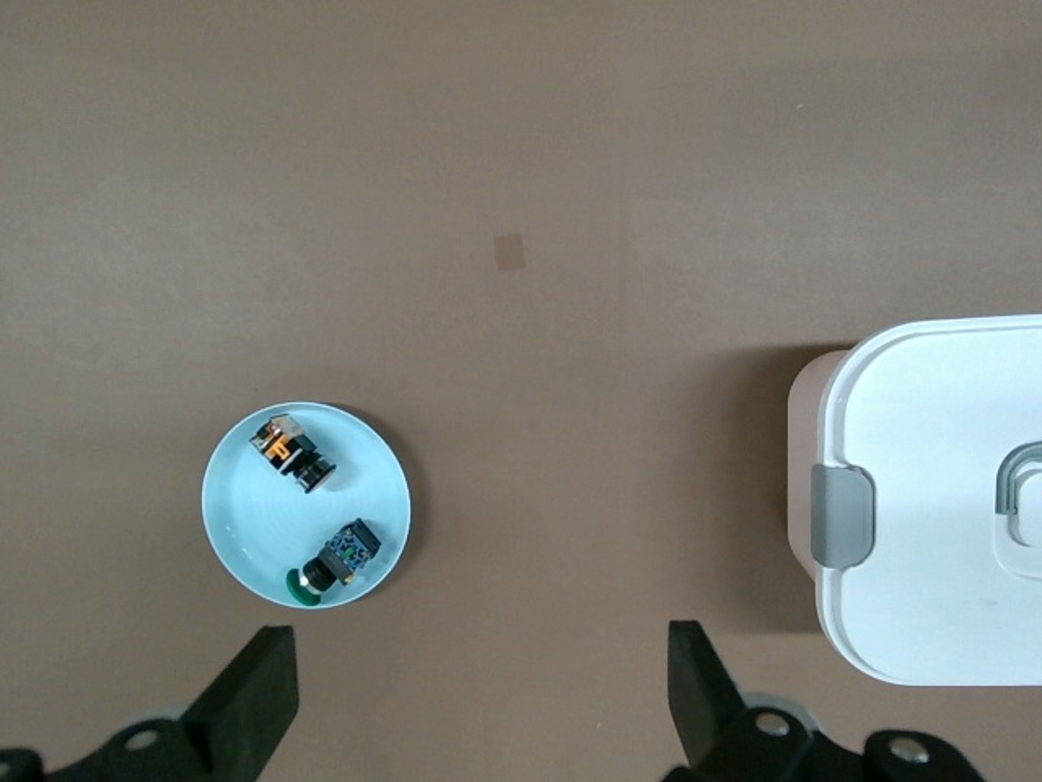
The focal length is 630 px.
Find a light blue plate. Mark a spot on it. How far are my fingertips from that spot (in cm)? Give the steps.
Where the fingertips would meet: pixel (486, 637), depth: about 16.4 cm
Light blue plate: pixel (266, 528), depth: about 56.4 cm
Forward = object depth - fingertip depth = 56.4 - 16.4 = 40.0 cm
Right of the fingertips: about -22.3 cm
Down from the fingertips: about 5.5 cm
Distance = sqrt(forward^2 + right^2 + down^2) = sqrt(40.0^2 + (-22.3)^2 + 5.5^2) = 46.1 cm
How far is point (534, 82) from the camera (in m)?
0.52
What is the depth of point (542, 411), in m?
0.55
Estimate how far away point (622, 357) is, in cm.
54.4
